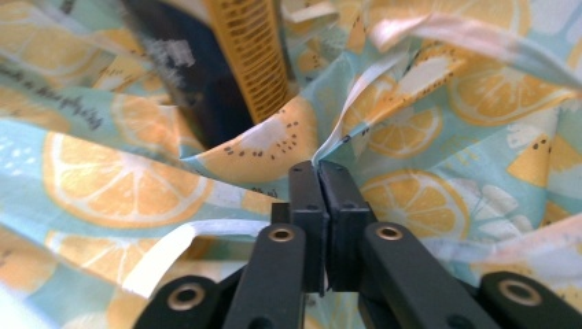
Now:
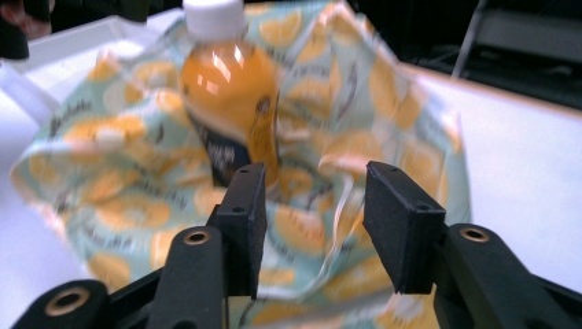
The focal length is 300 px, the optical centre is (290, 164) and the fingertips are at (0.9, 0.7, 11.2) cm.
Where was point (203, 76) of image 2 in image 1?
out of view
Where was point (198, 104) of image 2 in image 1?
out of view
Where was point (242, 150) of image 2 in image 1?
[203, 33]
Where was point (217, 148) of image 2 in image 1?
[161, 46]
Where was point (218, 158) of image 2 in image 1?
[164, 62]
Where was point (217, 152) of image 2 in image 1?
[161, 54]
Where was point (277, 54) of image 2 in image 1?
out of view
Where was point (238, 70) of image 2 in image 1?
out of view
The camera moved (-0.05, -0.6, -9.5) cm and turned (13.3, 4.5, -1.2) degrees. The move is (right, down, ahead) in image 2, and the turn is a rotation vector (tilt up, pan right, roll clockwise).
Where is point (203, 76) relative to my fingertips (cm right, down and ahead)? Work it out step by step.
Match in image 1: out of view, so can't triangulate
Estimated depth ≈ 15.7 cm
Right of the camera = (x − centre x) × depth / focal length = (203 − 290) × 15.7 / 300 = -4.6 cm
Down from the camera = (y − centre y) × depth / focal length = (76 − 164) × 15.7 / 300 = -4.6 cm
Offset = (right, down, depth) − fingertips = (-4.6, -4.6, 15.7) − (0.9, 0.7, 11.2) = (-5.5, -5.3, 4.5) cm
Between the fingers? no
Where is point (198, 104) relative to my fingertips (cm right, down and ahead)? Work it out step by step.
Match in image 1: out of view, so can't triangulate
Estimated depth ≈ 16.3 cm
Right of the camera = (x − centre x) × depth / focal length = (198 − 290) × 16.3 / 300 = -5.0 cm
Down from the camera = (y − centre y) × depth / focal length = (104 − 164) × 16.3 / 300 = -3.3 cm
Offset = (right, down, depth) − fingertips = (-5.0, -3.3, 16.3) − (0.9, 0.7, 11.2) = (-5.9, -4.0, 5.1) cm
Between the fingers? no
